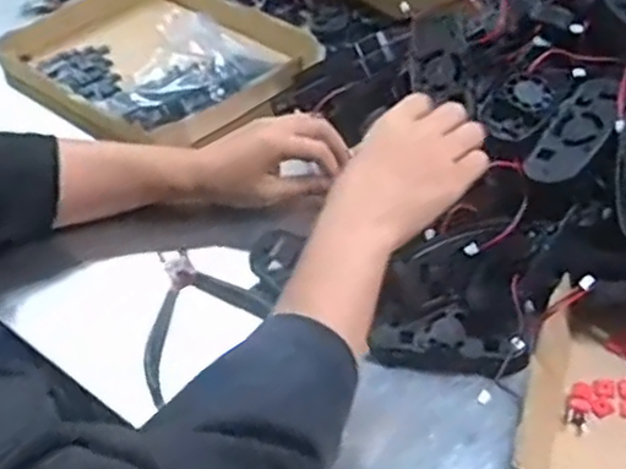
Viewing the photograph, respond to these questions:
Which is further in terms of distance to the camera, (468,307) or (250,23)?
(250,23)

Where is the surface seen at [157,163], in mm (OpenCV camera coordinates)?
(-130, -60, 686)

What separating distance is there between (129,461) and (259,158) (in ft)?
1.119

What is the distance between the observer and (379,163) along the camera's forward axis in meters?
0.550

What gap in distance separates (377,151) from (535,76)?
0.176m

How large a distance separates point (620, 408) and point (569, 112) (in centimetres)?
23.3

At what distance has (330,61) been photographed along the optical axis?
2.696ft

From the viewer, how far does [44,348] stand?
0.623 meters

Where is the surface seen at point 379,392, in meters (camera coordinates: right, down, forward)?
(0.046, 0.108, 0.536)

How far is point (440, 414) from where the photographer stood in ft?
1.713

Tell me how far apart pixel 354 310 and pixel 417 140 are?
134 mm

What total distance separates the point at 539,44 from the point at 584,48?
46mm

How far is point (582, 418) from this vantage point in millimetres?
490

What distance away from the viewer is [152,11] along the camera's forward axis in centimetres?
102.0

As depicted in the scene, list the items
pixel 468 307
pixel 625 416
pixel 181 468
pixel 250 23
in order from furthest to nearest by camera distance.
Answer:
pixel 250 23, pixel 468 307, pixel 625 416, pixel 181 468

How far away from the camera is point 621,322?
549 millimetres

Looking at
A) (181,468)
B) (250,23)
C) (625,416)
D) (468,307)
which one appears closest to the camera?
(181,468)

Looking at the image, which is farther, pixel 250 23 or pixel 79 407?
pixel 250 23

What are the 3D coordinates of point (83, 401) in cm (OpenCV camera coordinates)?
(-16.2, 11.9, 58.2)

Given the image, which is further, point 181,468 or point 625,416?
point 625,416

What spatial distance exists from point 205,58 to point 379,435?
0.475m

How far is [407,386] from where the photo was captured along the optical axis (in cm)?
54.0

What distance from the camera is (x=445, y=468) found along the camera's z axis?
0.493 m
